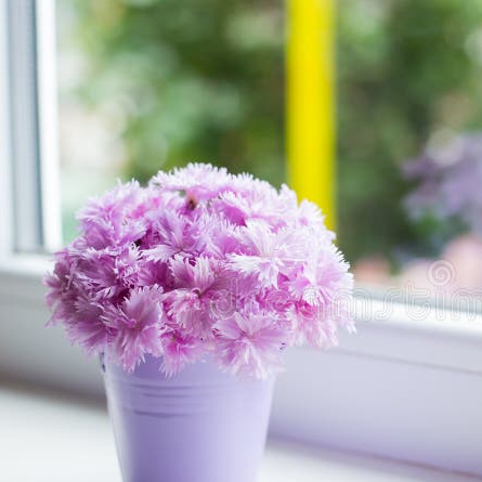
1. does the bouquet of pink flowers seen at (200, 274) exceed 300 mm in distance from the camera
yes
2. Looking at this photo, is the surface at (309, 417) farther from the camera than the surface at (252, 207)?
yes
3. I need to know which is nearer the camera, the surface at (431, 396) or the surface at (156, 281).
The surface at (156, 281) is closest.
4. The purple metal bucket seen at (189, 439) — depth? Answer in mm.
I'd estimate 557 mm.
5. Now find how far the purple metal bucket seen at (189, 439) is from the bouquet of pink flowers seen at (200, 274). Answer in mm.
Estimated: 69 mm.
